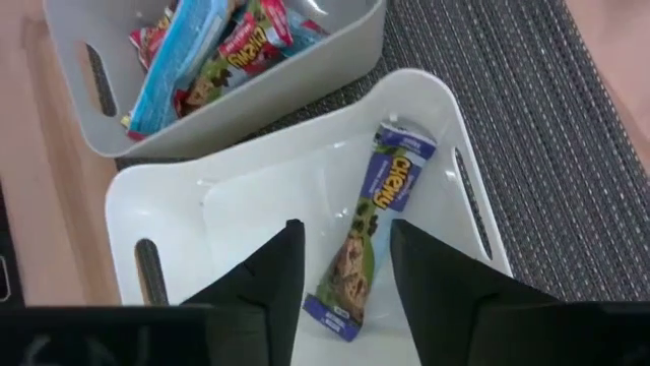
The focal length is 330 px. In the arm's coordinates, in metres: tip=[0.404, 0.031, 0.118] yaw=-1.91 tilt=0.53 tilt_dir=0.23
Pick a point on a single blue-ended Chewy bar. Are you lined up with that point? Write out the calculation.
Single blue-ended Chewy bar: at (378, 203)
Going straight down, the gripper lands at: (393, 222)
Offset right in the picture: about -0.006 m
Offset up in the picture: about 0.013 m
Picture right, in the arm's axes = (cos(yaw), sin(yaw)) = (cos(-1.91), sin(-1.91)) = (-0.333, -0.943)
Picture up, in the arm's axes = (-sin(yaw), cos(yaw)) = (0.943, -0.333)
Move = offset right * picture right + offset up * picture up = -0.006 * (-0.333, -0.943) + 0.013 * (0.943, -0.333) = (0.014, 0.001) m
Target = tip + move = (0.404, 0.031) + (0.014, 0.001) = (0.418, 0.032) m
Length of the move = sqrt(0.014^2 + 0.001^2) = 0.014 m
Lined up (within 0.02 m)? 0.014 < 0.02, so yes
